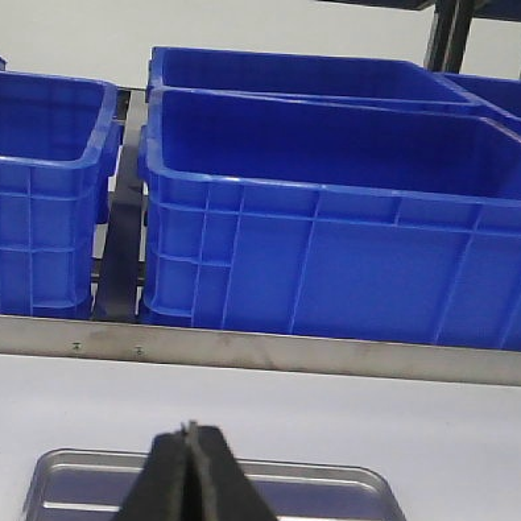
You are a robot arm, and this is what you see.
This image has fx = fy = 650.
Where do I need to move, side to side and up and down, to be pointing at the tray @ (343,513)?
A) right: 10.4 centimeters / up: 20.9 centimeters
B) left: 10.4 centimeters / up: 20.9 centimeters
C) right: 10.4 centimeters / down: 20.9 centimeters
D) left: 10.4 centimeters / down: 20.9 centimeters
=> C) right: 10.4 centimeters / down: 20.9 centimeters
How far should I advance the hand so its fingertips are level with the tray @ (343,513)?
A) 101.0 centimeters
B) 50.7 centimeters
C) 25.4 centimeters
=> C) 25.4 centimeters
